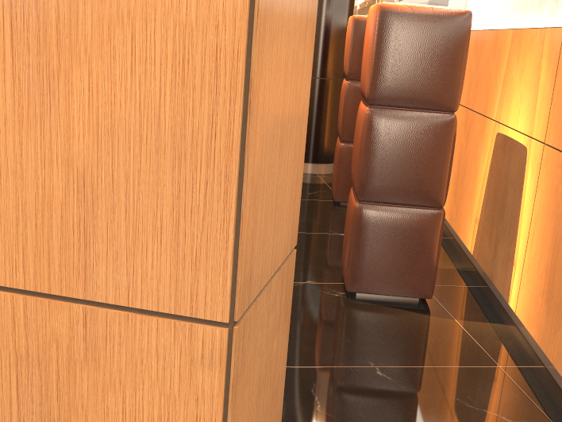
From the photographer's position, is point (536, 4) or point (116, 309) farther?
point (536, 4)

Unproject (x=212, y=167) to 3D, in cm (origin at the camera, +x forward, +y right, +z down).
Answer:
(90, -9, -6)

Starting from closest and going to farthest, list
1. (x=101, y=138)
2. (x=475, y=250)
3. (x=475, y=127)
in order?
(x=101, y=138), (x=475, y=250), (x=475, y=127)

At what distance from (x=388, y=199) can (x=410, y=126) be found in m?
0.38

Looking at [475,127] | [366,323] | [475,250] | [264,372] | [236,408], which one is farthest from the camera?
[475,127]

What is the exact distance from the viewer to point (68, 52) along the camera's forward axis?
905 mm

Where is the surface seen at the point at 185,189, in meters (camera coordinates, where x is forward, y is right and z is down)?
(0.91, -0.12, -0.03)

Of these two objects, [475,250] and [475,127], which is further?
[475,127]

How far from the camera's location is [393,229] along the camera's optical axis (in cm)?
357

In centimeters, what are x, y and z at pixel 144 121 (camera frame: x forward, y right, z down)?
(90, -17, -11)

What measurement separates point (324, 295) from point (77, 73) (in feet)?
9.57

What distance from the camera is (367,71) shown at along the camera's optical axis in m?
3.43

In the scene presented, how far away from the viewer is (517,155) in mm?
3550

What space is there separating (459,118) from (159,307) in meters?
4.35

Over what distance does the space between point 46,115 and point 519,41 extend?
10.7ft

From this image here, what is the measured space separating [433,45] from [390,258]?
1.08 m

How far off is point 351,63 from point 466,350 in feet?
9.47

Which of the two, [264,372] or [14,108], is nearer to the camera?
[14,108]

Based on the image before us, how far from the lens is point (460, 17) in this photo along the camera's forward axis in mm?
3321

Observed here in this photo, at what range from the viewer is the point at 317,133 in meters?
6.89

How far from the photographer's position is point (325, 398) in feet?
8.69

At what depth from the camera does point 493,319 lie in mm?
3566

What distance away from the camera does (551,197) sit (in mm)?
3026
